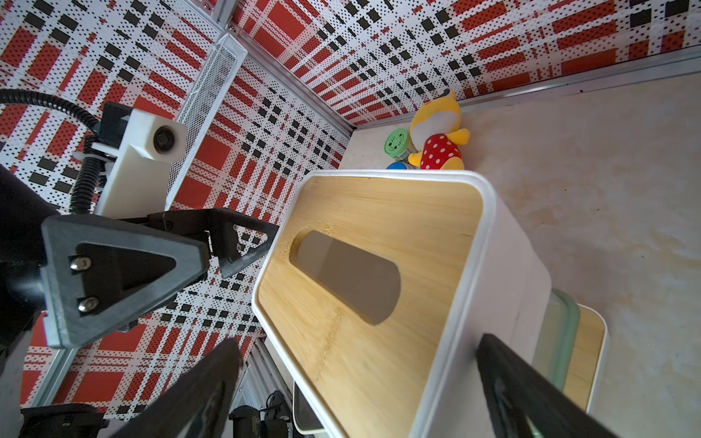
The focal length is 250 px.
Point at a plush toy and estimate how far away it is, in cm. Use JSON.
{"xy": [436, 133], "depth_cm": 47.8}
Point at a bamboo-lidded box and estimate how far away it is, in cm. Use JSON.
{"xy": [402, 266], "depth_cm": 11.9}
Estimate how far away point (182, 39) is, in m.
0.595
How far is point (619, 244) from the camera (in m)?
0.291
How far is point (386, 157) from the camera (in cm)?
67.2
